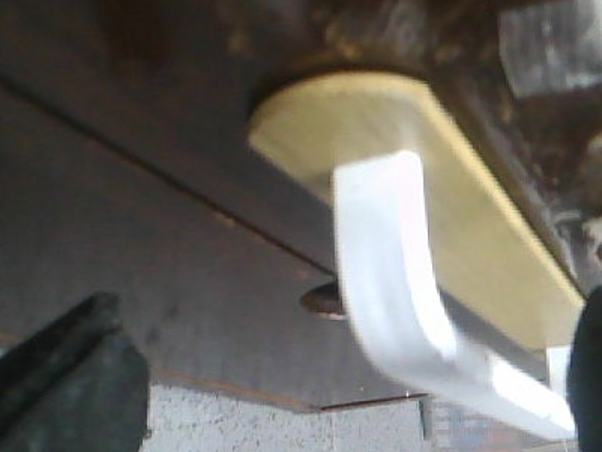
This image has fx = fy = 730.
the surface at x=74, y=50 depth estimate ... 9.8 centimeters.
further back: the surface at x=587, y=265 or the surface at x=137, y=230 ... The surface at x=587, y=265.
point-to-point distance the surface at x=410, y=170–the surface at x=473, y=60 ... 2.3 centimeters.
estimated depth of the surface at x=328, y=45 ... 9.6 centimeters.
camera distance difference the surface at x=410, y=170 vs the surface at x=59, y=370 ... 2.6 centimeters.
